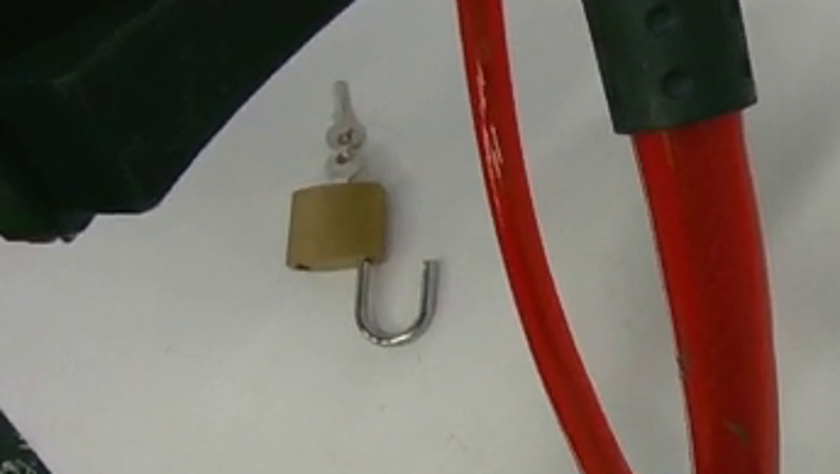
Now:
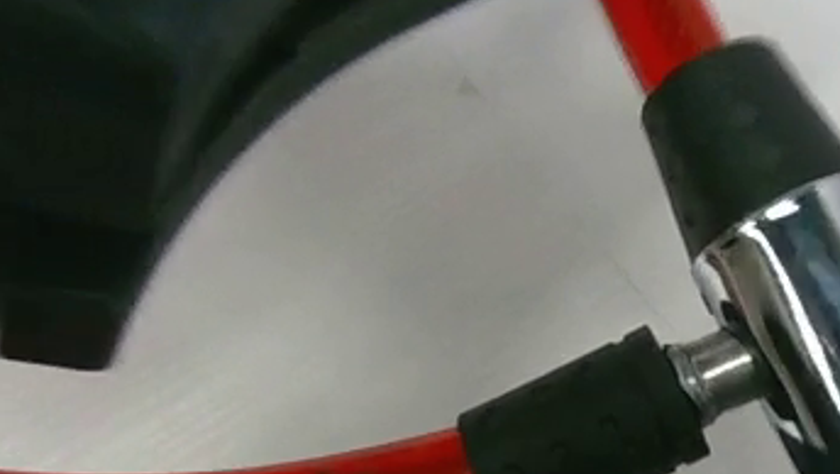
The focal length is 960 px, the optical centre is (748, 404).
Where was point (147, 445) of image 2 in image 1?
out of view
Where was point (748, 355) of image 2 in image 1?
moved
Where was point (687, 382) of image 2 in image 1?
moved
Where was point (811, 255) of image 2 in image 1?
moved
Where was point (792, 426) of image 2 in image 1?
moved
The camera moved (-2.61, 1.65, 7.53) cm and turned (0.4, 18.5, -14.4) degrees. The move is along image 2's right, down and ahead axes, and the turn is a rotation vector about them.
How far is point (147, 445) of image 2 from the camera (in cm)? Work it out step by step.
Match in image 1: out of view, so can't triangulate
Depth ≈ 21.2 cm
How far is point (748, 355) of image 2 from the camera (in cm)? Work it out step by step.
Match in image 1: it moved, so can't triangulate
Depth ≈ 10.9 cm
